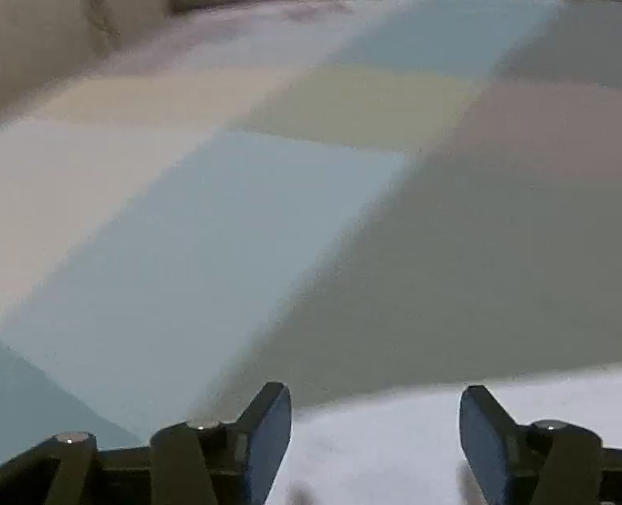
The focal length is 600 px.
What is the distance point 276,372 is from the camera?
22.2cm

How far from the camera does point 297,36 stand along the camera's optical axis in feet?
1.957

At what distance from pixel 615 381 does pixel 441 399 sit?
5.8cm

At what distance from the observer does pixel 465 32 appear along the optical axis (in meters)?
0.500

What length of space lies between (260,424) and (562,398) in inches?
4.34

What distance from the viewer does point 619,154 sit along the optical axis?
290 mm

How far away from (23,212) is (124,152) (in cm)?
9.0

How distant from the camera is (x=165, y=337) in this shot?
0.833ft

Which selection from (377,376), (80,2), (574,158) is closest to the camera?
(377,376)

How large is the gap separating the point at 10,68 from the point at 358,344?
52.60 inches

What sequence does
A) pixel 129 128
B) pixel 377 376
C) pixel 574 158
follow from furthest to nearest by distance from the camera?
1. pixel 129 128
2. pixel 574 158
3. pixel 377 376

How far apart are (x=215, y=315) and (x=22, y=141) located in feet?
1.326

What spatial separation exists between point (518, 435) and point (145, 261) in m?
0.243

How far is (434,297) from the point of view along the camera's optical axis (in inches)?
9.26

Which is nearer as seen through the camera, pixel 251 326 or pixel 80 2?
pixel 251 326

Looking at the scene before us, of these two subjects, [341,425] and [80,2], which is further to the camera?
[80,2]

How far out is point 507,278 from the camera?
0.234 meters

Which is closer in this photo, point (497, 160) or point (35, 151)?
point (497, 160)

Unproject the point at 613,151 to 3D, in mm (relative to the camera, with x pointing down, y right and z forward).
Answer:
(-56, 163, 293)

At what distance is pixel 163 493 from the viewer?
0.258 feet

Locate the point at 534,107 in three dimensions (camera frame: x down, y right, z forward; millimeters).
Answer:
(-92, 139, 353)

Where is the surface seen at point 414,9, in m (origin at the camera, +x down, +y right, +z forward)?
(-0.260, 0.106, 0.597)

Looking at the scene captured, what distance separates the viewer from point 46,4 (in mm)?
1273
